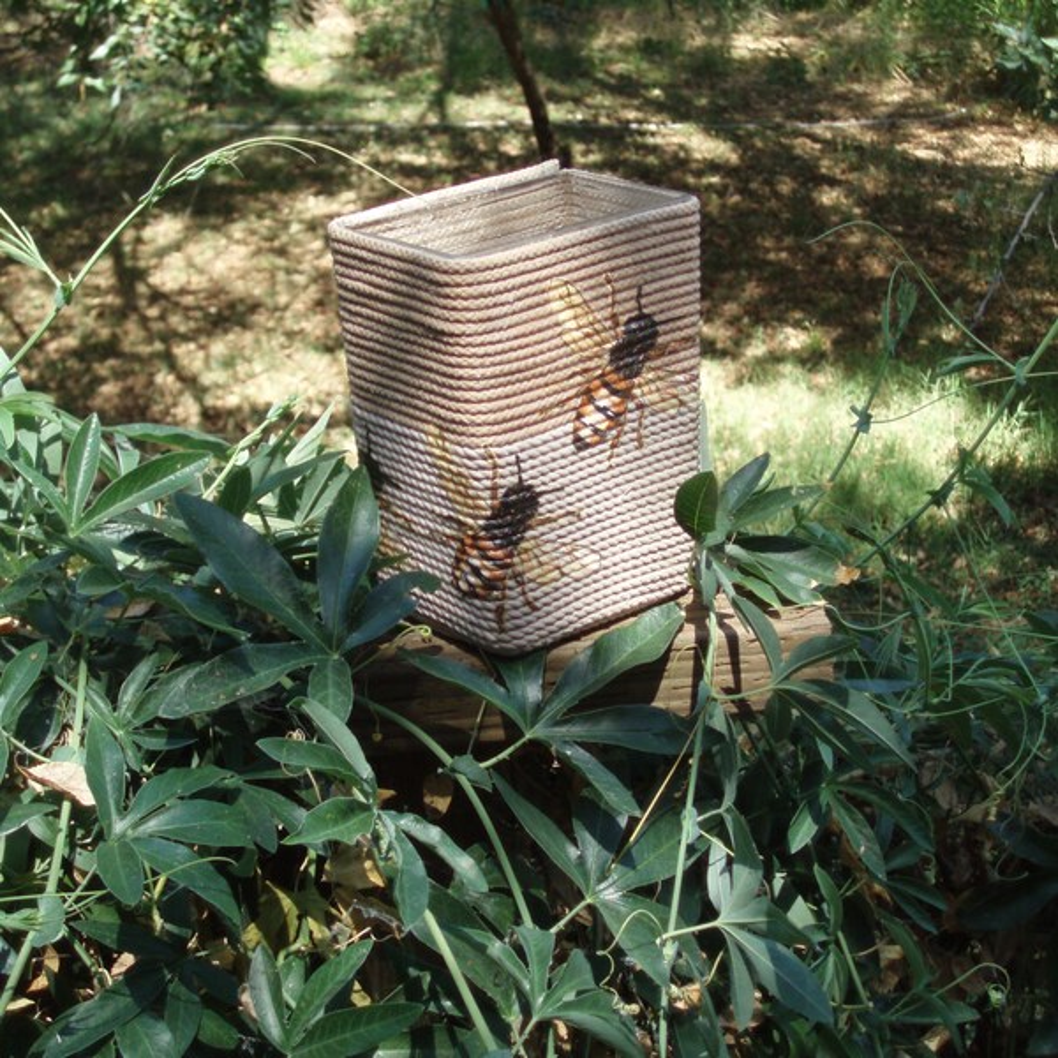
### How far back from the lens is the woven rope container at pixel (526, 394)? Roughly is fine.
136 centimeters

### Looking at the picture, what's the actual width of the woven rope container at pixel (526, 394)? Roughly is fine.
21 centimeters

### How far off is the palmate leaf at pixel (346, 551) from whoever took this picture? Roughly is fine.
129 centimeters

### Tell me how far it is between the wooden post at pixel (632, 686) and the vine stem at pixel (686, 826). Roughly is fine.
13 centimeters

